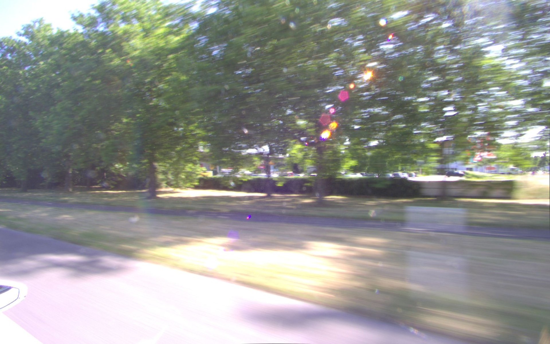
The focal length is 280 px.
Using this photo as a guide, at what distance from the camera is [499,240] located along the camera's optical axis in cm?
642

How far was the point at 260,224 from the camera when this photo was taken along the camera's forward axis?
933 centimetres

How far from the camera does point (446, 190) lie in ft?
61.6

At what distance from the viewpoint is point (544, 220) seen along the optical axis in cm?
1006

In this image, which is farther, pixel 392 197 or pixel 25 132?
pixel 25 132

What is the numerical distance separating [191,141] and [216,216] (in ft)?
37.8

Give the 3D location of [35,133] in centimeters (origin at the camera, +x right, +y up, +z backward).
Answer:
(-2255, 394, -2641)

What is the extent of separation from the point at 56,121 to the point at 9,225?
490 inches

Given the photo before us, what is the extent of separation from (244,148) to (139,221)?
547 centimetres

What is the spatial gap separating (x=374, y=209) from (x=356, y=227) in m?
6.50

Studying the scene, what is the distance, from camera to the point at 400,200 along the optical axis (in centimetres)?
2018

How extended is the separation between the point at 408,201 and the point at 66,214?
1938 cm

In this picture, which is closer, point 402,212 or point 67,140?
point 402,212

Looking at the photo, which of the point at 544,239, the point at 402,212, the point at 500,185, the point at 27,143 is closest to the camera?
the point at 544,239

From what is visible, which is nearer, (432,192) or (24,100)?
(432,192)

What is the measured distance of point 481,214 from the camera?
39.8 ft

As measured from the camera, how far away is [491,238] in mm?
6732

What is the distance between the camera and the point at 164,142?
79.4ft

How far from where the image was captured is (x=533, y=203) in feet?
54.7

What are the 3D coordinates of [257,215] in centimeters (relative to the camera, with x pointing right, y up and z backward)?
(-80, -160, -1219)

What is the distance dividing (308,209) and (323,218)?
3153 mm

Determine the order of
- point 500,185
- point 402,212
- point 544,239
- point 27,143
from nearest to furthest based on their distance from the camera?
point 544,239 < point 402,212 < point 500,185 < point 27,143

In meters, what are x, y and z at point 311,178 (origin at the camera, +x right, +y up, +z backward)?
(3.47, -0.13, -26.75)
